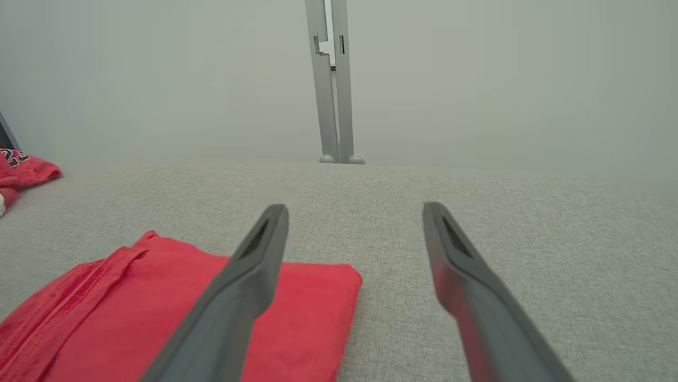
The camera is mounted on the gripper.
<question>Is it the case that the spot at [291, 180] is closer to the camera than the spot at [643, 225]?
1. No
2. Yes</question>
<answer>1</answer>
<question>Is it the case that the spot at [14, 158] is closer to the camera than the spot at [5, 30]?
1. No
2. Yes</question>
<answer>2</answer>
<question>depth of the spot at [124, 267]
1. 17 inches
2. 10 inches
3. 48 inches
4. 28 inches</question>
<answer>2</answer>
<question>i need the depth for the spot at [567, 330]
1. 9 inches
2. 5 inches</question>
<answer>1</answer>
